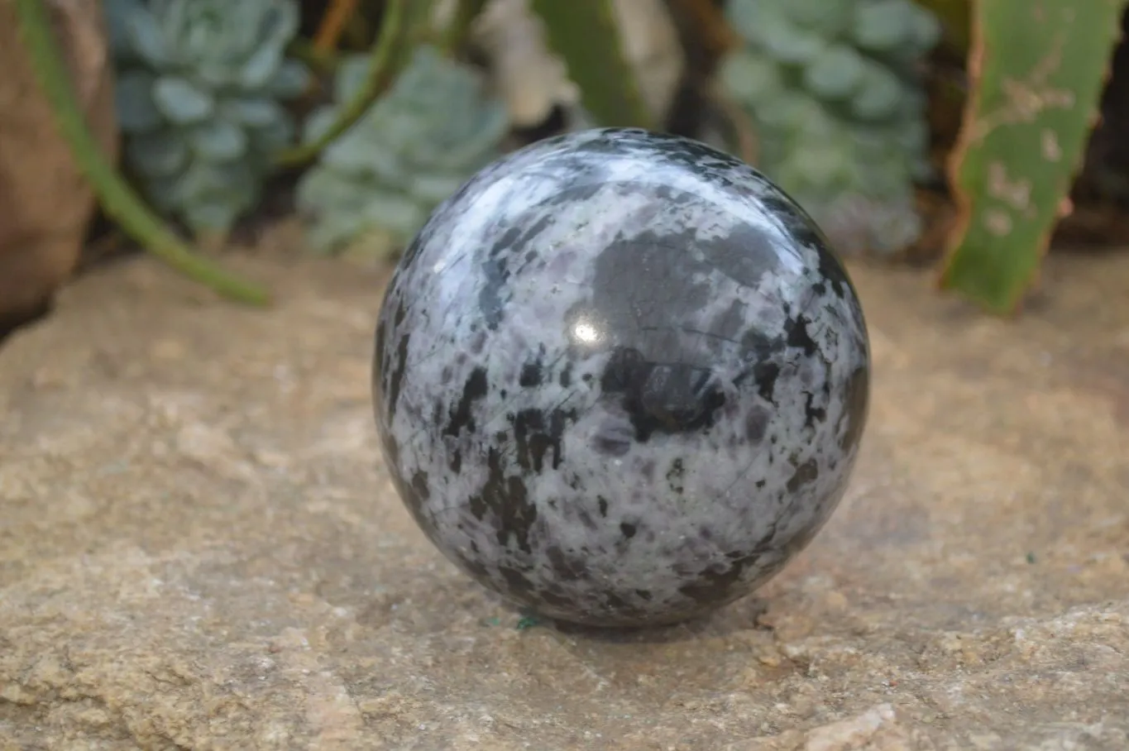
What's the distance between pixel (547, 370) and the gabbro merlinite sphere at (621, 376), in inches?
Roughly 0.4 inches.
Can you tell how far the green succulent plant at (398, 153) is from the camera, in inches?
Around 17.1 inches.
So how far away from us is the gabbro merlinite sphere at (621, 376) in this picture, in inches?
The gabbro merlinite sphere at (621, 376) sits about 10.4 inches away.
